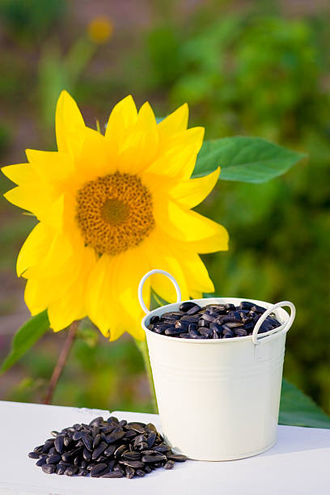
How far is the green leaf @ (244, 159) from where the picture was taken? Answer in millimeters.
777 mm

Along the viewing direction, how far away is the bucket rim @ (217, 340)? Answer in millimeters.
667 mm

Depth estimate for the flower center disc @ (114, 213), please. Answer in millimeters.
765 mm

distance camera the spot at (251, 344)
Answer in millimeters.
676 mm

How far away does the yellow petal @ (132, 287) sit from the point where this was shot? Answer in millimeters.
750 mm

distance from camera to the white metal bucket @ (217, 385)? Answer in millimeters.
677 mm

The pile of sunflower seeds @ (106, 450) — depth? Answer in millimeters.
694 mm

Please verify whether the lens is less than 2000 mm from the spot at (118, 171). Return a boolean.
true

